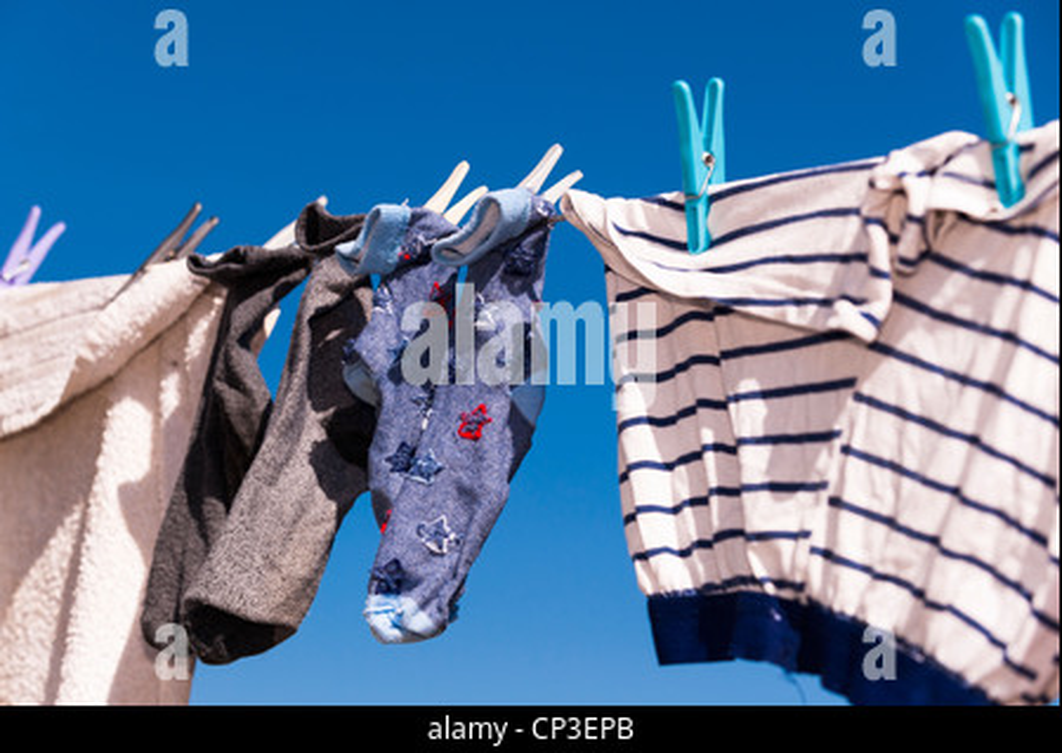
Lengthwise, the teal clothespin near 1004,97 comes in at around 69 mm.
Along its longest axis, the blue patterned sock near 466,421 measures 202 mm.
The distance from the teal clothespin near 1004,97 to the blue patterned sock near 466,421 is 270 mm.
